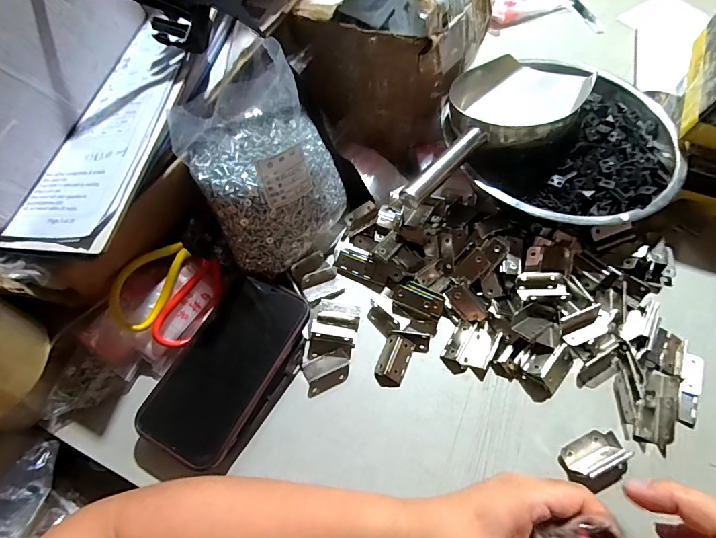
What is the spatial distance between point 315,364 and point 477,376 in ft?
0.494

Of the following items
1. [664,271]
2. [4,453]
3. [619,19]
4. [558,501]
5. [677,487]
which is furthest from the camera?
[619,19]

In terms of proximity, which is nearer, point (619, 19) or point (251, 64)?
point (251, 64)

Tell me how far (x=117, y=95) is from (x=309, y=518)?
1.209 feet

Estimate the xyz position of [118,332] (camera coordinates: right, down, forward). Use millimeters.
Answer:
(-215, 57, 361)

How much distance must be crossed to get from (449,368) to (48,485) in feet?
1.166

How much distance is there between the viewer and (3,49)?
28.7 centimetres

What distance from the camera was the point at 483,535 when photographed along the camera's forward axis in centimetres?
23.9

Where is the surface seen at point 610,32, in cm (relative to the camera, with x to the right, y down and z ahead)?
(40.0, -37.3, 63.6)

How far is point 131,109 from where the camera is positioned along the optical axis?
334 mm

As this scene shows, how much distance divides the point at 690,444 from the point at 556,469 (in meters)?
0.123

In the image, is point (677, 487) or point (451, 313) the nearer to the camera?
point (677, 487)

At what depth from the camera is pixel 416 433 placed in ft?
1.136

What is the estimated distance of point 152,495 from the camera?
270 millimetres

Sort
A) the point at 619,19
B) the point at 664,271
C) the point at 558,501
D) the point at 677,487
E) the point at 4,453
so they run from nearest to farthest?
the point at 677,487, the point at 558,501, the point at 4,453, the point at 664,271, the point at 619,19

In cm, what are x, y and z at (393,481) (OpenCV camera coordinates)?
(2.9, 17.2, 32.7)

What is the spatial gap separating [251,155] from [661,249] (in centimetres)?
41.1

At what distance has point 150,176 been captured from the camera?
12.55 inches

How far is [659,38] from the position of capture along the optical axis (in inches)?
24.30

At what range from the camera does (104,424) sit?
0.350m

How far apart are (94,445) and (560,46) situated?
78.8 cm

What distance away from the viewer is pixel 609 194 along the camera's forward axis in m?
0.390

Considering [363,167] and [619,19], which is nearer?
[363,167]
